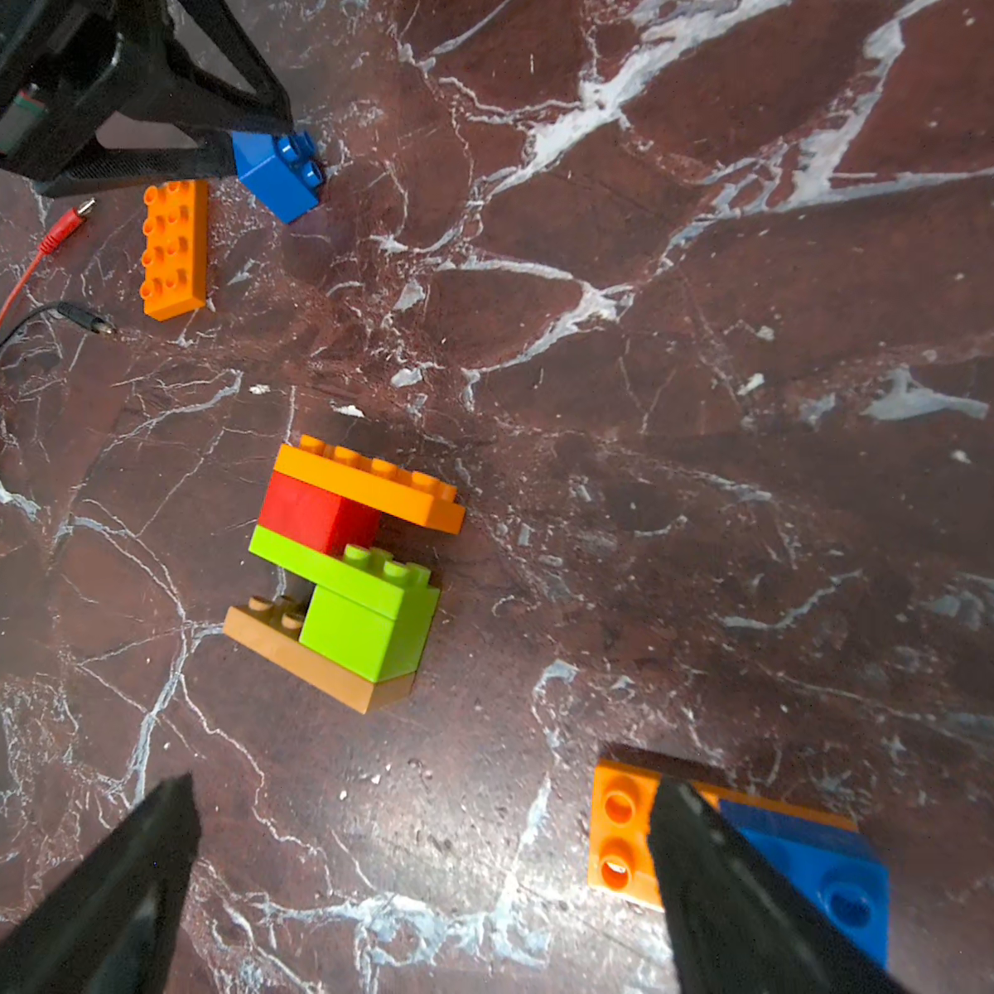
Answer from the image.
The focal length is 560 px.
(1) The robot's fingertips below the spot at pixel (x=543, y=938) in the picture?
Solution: No
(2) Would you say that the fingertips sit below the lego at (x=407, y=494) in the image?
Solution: Yes
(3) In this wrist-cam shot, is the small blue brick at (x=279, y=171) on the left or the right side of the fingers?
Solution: Left
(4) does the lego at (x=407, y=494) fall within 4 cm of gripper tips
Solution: No
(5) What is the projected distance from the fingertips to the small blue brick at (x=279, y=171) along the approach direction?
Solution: 19.8 cm
